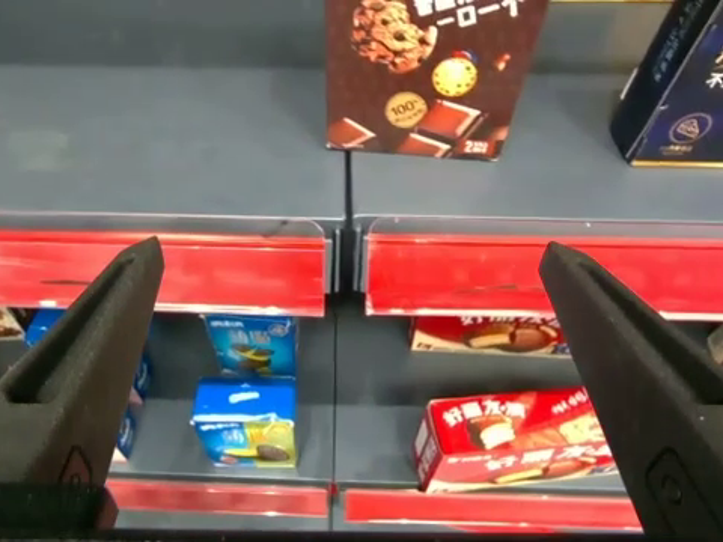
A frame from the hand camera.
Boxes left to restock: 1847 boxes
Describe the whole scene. Two dark gripper fingers reach in from the left and right in front of grey store shelves with red strips along their edges. A brown box with a cookie picture and a dark blue box stand on the upper shelf. Blue and red snack packages sit on the shelf below.
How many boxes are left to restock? There are 1847 boxes left to restock.
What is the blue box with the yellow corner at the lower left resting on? It is resting on a grey shelf.
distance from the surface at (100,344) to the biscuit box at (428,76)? 196 millimetres
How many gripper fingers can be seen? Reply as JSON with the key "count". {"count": 2}
